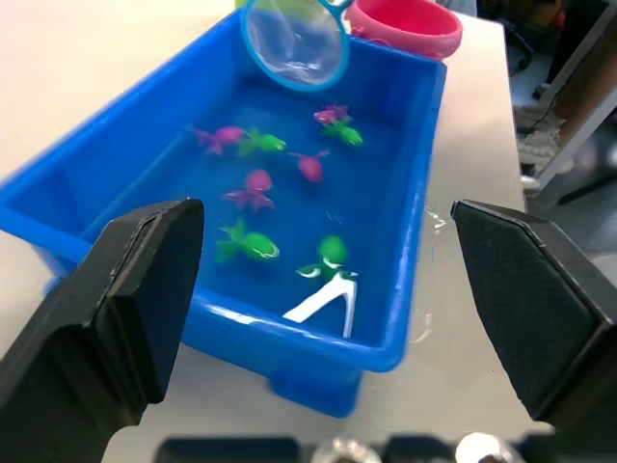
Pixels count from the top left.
Distance of the spot at pixel 295,194 from the lens? Tell me briefly.
Answer:
I'd estimate 267 millimetres.
Please report the distance between the lens and the spot at pixel 239,379. Tell me briefly.
Answer:
That's 192 millimetres.
Looking at this photo, is the spot at pixel 413,212 farther from the camera than the spot at pixel 84,265? Write 1 for yes and 0 for no.
Answer:
1
Assess if the spot at pixel 161,238 is at a larger distance from the camera than the spot at pixel 503,95. Write 1 for yes and 0 for no.
Answer:
0
How far are the spot at pixel 84,265 and the spot at pixel 503,95 from each other? Tell me briefly.
Answer:
It's about 531 millimetres.
How much is the distance from the spot at pixel 161,238 to the spot at pixel 413,212? Tell me briefly.
Answer:
Best guess: 149 millimetres.
Estimate how far from the lens the spot at pixel 143,250 is. Tell me briefly.
Answer:
The camera is 65 millimetres from the spot at pixel 143,250.
Estimate, in the real 3D scene, the distance from the spot at pixel 295,194 to the spot at pixel 239,379. Tell me briefly.
Answer:
It comes to 129 millimetres.
